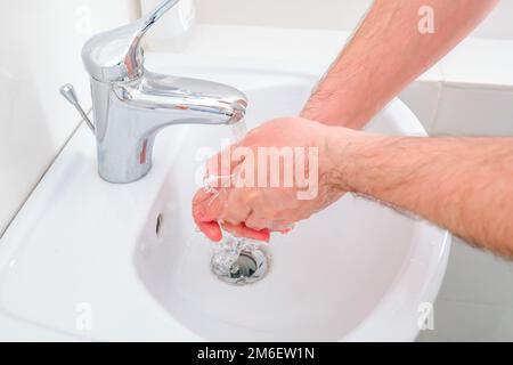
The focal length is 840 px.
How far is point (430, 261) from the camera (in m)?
0.785
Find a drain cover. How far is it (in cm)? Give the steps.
Location: (244, 268)
Edge pixels: (219, 277), (266, 260)
Size in the image = sqrt((266 - 219)^2 + (277 - 260)^2) = 50 px
Real size ≈ 5.6 cm
Distance from the camera = focal length * real size / size in the image = 840 * 5.6 / 50 = 94.1 cm
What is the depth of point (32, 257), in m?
0.792
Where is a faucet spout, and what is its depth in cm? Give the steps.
Location: (153, 114)
Edge pixels: (97, 140), (234, 88)
Size in the image = sqrt((234 - 97)^2 + (140 - 88)^2) = 147 px
Real size ≈ 14.4 cm
Distance from the camera = focal length * real size / size in the image = 840 * 14.4 / 147 = 82.3 cm
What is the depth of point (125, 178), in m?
0.880
